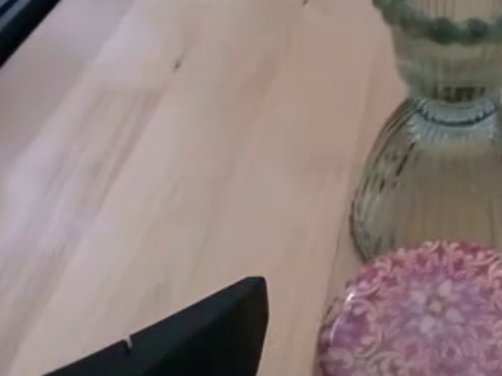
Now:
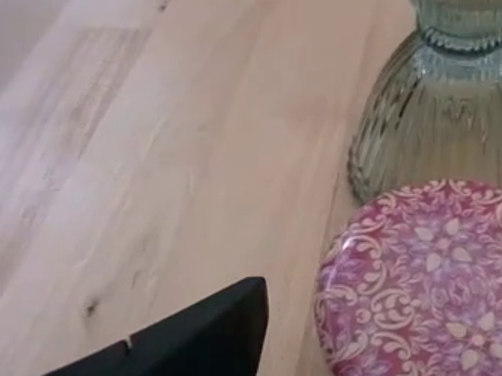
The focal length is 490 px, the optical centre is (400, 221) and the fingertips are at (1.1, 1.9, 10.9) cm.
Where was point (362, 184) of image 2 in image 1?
[363, 238]
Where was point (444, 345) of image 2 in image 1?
out of view
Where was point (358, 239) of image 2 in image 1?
[354, 303]
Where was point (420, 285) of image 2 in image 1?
[414, 347]
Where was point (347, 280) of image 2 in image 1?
[345, 343]
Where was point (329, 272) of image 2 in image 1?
[328, 336]
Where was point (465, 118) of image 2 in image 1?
[457, 178]
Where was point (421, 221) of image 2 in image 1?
[415, 284]
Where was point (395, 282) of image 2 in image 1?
[390, 345]
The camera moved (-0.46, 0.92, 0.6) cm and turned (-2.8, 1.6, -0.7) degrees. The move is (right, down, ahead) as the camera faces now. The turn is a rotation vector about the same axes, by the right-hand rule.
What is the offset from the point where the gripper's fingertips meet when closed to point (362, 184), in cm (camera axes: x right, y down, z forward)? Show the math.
Same point in image 1: (363, 238)
Lens distortion: small
With the camera's turn undone = (363, 238) rotated by (2.8, -1.6, 0.7) degrees = (349, 214)
Shift in y = 214 - 184 = 30 px
Pixels from centre = 214 - 221 = -7 px
Depth = (focal length * move down - pixels from centre * move ahead) / shift = (490 * 0.92 - (-7) * 0.6) / 30 = (450.8 - (-4.2)) / 30 = 455 / 30 = 15.2 cm
Right of the camera = (x - centre x) * depth / focal length = (362 - 400) * 15.2 / 490 = -1.2 cm
Down from the camera = (y - centre y) * depth / focal length = (184 - 221) * 15.2 / 490 = -1.1 cm
Offset = (right, down, depth) - fingertips = (-1.2, -1.1, 15.2) - (1.1, 1.9, 10.9) = (-2.3, -3.0, 4.3) cm
Between the fingers? no
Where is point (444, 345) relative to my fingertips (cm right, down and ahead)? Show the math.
Same point in image 1: out of view, so can't triangulate
Estimated depth: about 9.9 cm
Right of the camera = (x - centre x) * depth / focal length = (444 - 400) * 9.9 / 490 = 0.9 cm
Down from the camera = (y - centre y) * depth / focal length = (345 - 221) * 9.9 / 490 = 2.5 cm
Offset = (right, down, depth) - fingertips = (0.9, 2.5, 9.9) - (1.1, 1.9, 10.9) = (-0.2, 0.6, -1.0) cm
Between the fingers? yes
